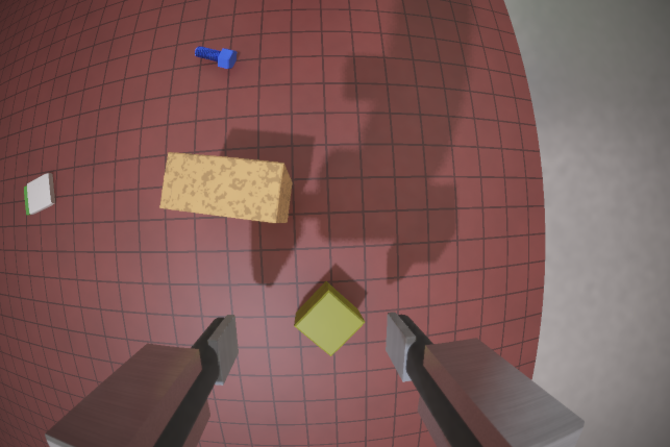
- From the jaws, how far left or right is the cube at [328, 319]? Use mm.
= 11 to the right
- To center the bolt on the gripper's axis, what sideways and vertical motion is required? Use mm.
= 71 to the left / 191 up
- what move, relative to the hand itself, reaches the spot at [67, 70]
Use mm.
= 261 to the left / 219 up / 76 forward
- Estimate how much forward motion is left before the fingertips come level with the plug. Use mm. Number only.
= 63
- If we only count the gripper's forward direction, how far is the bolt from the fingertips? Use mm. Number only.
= 60
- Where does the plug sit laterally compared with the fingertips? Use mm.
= 268 to the left
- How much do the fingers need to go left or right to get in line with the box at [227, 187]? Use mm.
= 42 to the left
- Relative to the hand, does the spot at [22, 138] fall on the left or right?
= left
